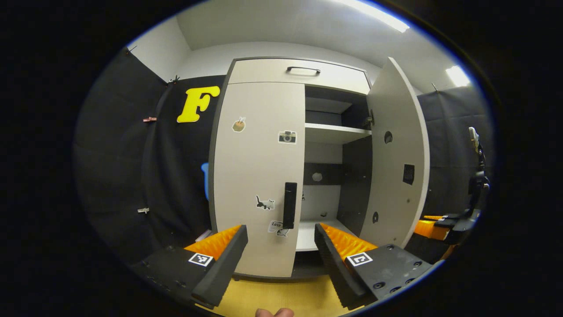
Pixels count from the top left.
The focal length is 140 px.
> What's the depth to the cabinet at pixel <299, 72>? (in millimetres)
399 mm
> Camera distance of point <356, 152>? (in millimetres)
535 mm
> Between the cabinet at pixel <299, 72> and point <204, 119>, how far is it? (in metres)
0.642 m
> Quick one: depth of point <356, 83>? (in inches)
15.8 in
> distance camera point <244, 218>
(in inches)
14.8 in
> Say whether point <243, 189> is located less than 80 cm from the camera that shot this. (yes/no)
yes
